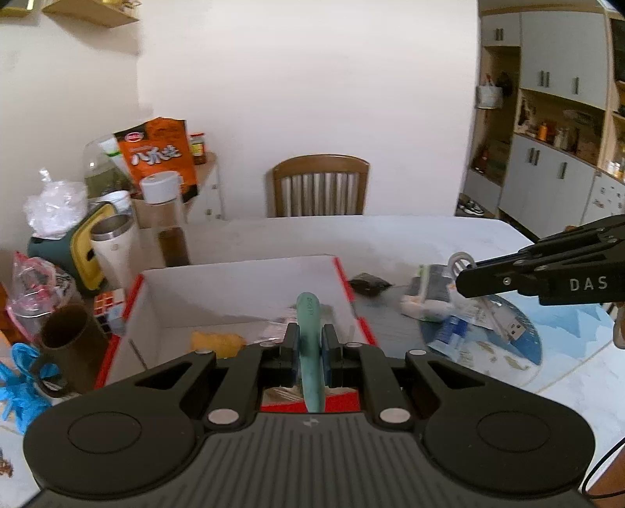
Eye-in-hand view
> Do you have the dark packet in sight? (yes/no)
Yes
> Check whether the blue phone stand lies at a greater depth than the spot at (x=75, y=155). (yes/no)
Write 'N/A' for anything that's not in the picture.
N/A
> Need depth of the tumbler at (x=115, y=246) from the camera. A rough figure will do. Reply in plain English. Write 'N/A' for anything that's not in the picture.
Close to 16 in.
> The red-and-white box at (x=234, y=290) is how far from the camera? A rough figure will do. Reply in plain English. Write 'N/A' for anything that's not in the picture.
The red-and-white box at (x=234, y=290) sits about 16 in away.
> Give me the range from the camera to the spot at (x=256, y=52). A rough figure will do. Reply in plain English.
About 39 in.
